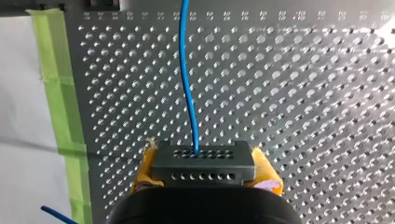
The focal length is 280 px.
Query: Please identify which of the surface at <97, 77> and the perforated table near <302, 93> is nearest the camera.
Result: The perforated table near <302, 93>.
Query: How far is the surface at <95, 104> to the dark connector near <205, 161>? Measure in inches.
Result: 12.9 inches.
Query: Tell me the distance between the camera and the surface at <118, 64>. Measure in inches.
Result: 14.6 inches.
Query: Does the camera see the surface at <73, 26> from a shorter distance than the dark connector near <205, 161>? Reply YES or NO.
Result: NO.
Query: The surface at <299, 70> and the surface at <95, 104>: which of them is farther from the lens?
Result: The surface at <95, 104>.
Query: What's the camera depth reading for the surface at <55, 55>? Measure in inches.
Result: 15.3 inches.
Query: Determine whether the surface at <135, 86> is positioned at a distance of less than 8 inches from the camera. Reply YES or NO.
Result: NO.
